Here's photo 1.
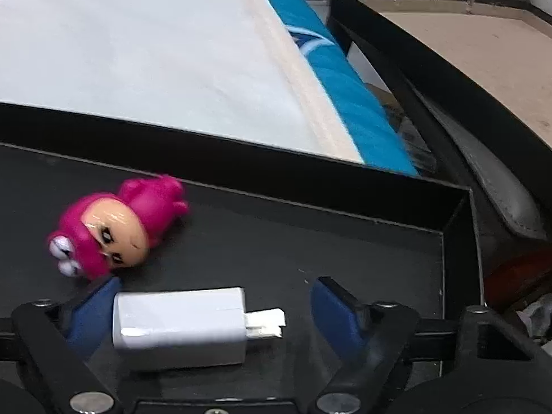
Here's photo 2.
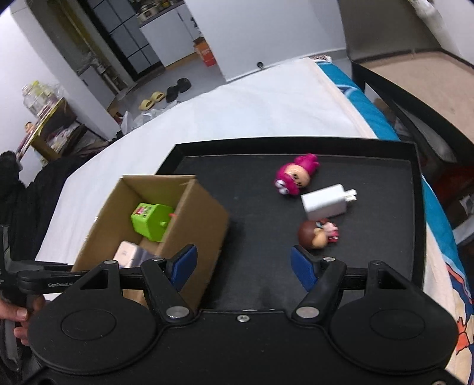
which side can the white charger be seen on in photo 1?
left

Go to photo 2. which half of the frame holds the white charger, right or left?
right

